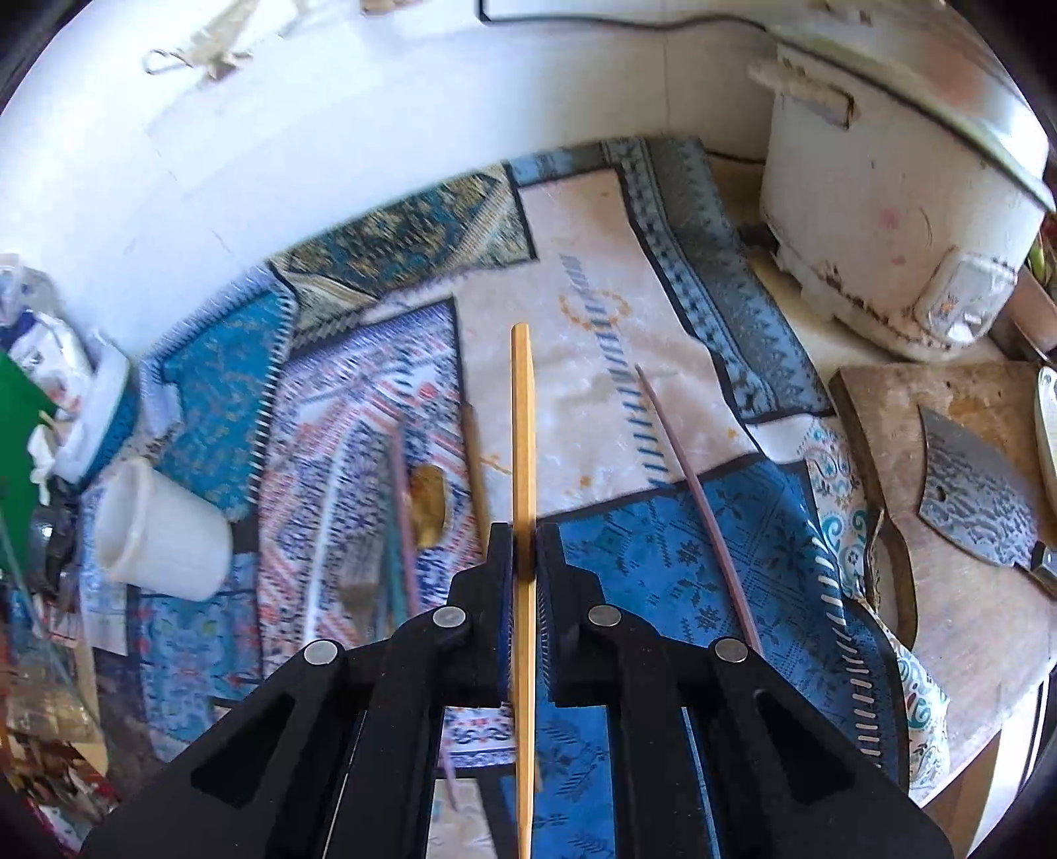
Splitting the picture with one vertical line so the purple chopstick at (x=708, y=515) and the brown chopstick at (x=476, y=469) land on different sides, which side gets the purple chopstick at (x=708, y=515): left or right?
right

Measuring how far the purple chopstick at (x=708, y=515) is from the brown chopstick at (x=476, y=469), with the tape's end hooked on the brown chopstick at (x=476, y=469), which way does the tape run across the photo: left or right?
right

